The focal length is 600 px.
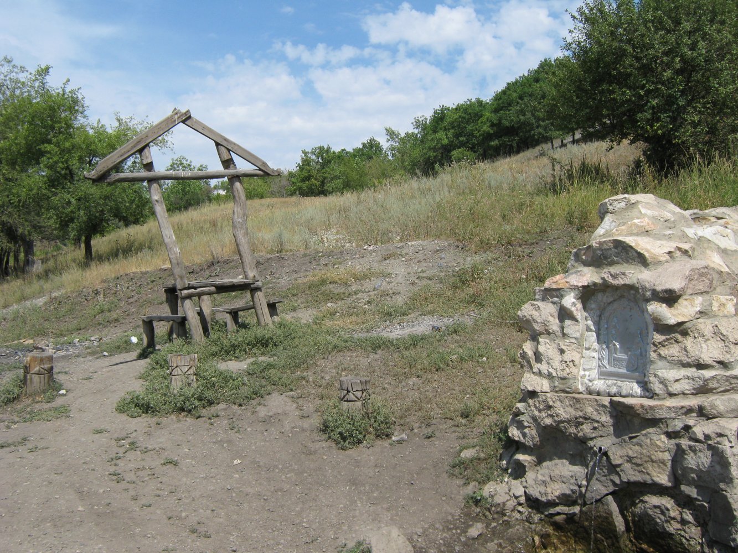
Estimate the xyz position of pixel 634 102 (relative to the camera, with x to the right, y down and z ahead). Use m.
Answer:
(5.21, -3.43, 11.84)

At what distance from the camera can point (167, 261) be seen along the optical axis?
18203 millimetres

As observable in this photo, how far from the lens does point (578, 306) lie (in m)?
4.21

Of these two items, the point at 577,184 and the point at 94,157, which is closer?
the point at 577,184

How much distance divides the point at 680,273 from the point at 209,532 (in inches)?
145

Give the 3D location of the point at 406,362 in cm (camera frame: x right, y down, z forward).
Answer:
(45, 103, 723)

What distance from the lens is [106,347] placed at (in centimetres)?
1062

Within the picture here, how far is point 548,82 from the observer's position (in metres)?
15.2

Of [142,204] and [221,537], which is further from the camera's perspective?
[142,204]

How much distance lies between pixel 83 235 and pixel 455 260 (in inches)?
583

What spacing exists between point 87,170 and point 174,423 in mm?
16567

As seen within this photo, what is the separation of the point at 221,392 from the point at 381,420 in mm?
2119

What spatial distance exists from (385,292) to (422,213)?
4.13 meters

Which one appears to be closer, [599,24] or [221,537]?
[221,537]

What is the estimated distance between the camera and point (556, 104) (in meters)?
13.8

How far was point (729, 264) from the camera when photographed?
402cm

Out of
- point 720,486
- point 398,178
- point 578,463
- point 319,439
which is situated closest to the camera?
point 720,486

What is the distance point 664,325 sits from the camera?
368 centimetres

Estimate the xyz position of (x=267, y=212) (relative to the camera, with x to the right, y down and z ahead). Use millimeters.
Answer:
(-3796, -2396, 22562)

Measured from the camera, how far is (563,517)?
13.5ft

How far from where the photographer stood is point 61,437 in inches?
245

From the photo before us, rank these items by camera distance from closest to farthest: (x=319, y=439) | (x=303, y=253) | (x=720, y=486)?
(x=720, y=486)
(x=319, y=439)
(x=303, y=253)

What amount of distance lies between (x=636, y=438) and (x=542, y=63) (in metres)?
40.7
